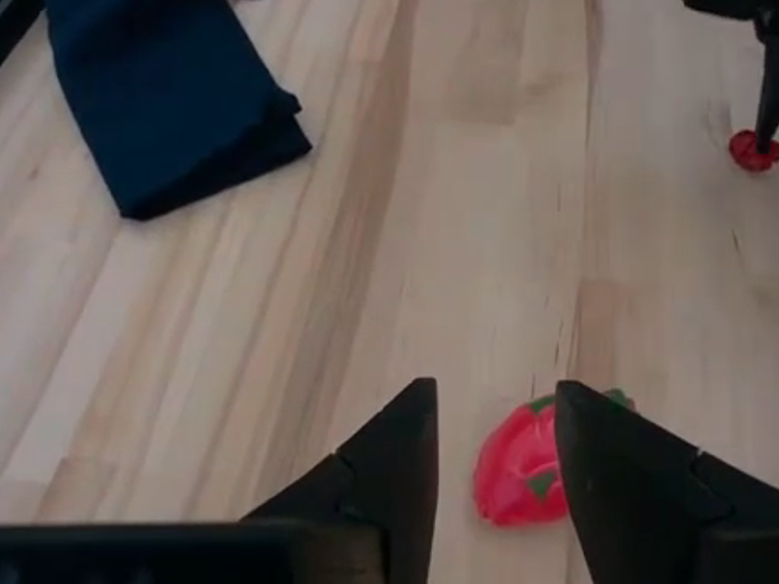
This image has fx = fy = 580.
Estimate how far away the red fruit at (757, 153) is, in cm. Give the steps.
True size: about 3.0 cm
Edge pixels: (729, 142), (777, 162)
Apparent size = sqrt((777 - 729)^2 + (162 - 142)^2) = 52 px
Distance = focal length * true size / apparent size = 580 * 3.0 / 52 = 33.5 cm
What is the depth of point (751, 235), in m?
0.33
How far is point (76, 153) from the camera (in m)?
0.35
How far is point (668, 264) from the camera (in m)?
0.32
